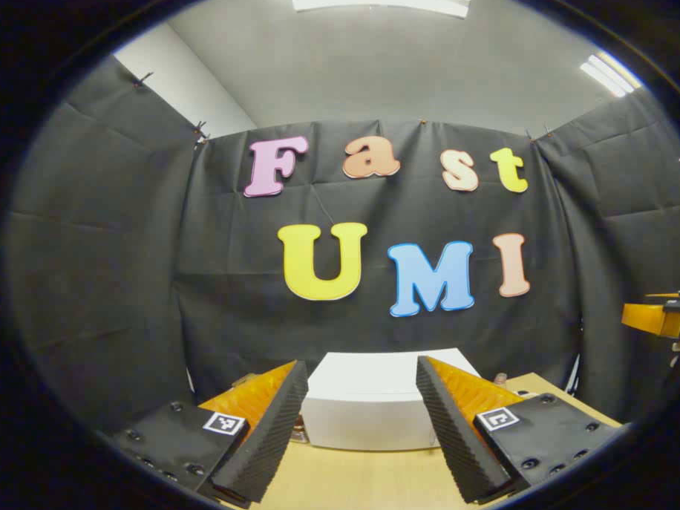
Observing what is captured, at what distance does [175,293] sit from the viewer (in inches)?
34.17

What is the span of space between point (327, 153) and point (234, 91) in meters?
2.245

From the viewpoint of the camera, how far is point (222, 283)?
91.0cm

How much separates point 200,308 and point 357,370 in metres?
0.718

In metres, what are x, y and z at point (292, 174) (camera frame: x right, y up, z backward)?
(-0.228, 0.429, -1.053)

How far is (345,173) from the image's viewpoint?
1.041m

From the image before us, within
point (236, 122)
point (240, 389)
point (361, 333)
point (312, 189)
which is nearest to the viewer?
point (240, 389)

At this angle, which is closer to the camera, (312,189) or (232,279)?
(232,279)

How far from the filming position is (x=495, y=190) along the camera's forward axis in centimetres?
97.6

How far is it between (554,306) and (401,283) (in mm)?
837

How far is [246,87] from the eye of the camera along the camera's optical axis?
1955 millimetres

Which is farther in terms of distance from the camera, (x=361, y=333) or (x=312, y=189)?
(x=312, y=189)

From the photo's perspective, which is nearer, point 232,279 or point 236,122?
point 232,279

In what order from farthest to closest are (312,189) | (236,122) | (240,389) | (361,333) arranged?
1. (236,122)
2. (312,189)
3. (361,333)
4. (240,389)

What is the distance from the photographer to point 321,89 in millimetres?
2016

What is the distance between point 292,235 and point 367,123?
2.715 ft

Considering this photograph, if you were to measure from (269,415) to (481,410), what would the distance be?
0.307 ft

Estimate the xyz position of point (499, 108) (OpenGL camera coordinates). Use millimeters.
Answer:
(1730, 1878, -1701)

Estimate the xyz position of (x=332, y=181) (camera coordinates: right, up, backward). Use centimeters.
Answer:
(-3.9, 38.0, -103.5)

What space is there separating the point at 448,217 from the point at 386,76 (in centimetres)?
205.9

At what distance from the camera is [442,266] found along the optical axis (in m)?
0.909

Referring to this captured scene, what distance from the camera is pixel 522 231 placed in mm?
916

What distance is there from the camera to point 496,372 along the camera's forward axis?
789 mm
